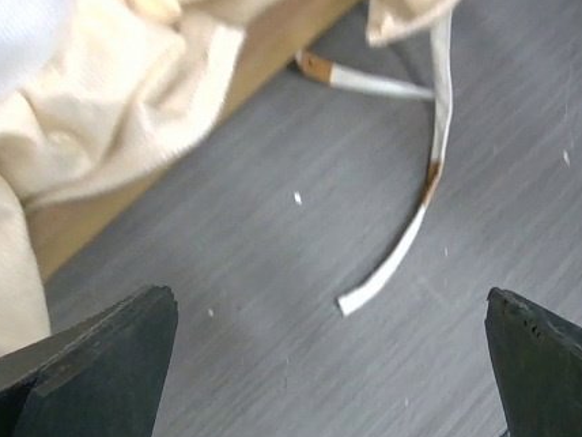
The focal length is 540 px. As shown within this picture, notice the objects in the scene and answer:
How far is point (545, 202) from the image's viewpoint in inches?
13.27

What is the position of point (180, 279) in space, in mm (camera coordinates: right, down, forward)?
(-59, 33, 294)

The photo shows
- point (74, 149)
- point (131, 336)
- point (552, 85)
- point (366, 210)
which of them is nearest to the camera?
point (131, 336)

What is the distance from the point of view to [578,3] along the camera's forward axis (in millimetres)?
362

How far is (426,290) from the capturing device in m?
0.316

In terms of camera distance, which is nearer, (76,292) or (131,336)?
(131,336)

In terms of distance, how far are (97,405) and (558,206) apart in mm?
320

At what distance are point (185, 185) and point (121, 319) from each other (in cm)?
18.7

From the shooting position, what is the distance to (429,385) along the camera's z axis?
0.308 meters

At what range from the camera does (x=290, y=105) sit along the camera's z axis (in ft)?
1.041

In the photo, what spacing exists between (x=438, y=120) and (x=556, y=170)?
9.0 centimetres

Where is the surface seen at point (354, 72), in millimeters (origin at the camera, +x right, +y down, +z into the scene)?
(39, -88, 326)

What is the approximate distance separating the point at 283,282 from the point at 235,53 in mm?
138

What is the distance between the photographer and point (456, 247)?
323 mm

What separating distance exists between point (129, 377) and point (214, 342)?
0.176 m

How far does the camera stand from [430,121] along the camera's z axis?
33.1 cm

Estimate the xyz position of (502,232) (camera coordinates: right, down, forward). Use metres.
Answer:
(0.135, 0.009, 0.329)

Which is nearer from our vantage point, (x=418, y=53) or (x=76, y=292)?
(x=76, y=292)

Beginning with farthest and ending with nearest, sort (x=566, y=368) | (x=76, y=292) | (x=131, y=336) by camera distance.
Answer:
(x=76, y=292)
(x=131, y=336)
(x=566, y=368)

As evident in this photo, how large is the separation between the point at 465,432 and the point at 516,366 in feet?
0.707

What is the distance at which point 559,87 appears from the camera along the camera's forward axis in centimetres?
35.0

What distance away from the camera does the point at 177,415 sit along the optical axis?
28.4cm

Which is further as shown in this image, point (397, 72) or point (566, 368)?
point (397, 72)
